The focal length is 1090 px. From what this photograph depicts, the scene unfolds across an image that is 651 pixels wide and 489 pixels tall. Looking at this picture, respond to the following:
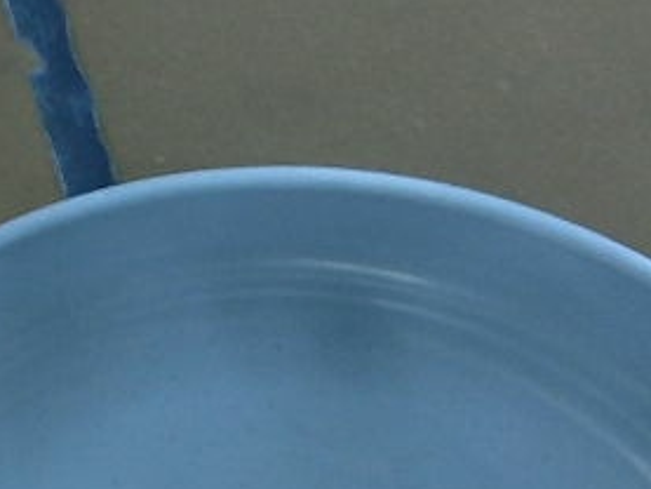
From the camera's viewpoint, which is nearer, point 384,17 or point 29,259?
point 29,259

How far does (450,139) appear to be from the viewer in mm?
181

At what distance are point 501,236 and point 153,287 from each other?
5.1 cm

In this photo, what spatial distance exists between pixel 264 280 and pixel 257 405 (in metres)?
0.020

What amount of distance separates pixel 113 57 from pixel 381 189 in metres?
0.059

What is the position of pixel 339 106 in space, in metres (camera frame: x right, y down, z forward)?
(0.002, -0.023, 0.182)

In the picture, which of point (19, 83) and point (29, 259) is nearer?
point (29, 259)

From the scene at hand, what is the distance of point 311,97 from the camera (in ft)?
0.598

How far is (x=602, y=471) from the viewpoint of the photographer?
0.166 m

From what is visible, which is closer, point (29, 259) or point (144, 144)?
point (29, 259)

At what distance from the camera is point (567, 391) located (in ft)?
0.543

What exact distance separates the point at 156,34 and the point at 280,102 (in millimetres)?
25

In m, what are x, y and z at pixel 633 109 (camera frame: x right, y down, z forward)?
(0.048, -0.021, 0.181)

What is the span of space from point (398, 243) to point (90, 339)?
0.050 meters

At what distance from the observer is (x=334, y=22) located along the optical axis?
0.604 feet

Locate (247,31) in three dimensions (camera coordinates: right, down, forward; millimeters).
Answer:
(-13, -36, 184)

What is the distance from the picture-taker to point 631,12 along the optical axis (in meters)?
0.183

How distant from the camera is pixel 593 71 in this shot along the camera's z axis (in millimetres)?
182

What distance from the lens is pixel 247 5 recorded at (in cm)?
18.5

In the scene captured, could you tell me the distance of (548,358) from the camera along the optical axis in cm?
16.4
